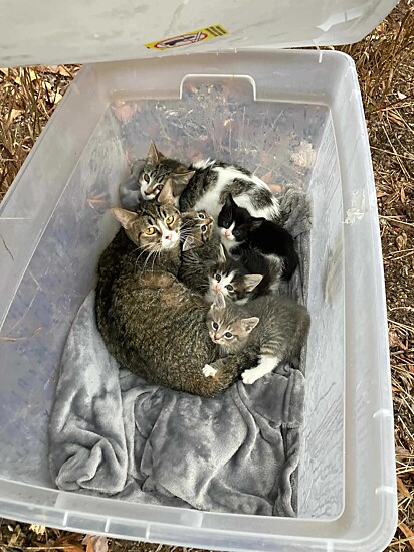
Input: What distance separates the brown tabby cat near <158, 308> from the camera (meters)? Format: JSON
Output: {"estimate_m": 1.20}
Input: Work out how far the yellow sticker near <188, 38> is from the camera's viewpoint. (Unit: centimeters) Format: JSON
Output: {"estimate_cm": 96}
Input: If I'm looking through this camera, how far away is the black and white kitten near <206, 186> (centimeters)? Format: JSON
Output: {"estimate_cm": 133}
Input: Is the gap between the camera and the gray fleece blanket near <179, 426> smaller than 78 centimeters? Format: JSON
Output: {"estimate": false}
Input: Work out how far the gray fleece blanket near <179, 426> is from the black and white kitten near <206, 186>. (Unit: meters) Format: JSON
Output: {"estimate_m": 0.39}
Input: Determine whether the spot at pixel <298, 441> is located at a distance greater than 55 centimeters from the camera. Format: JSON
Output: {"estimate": true}
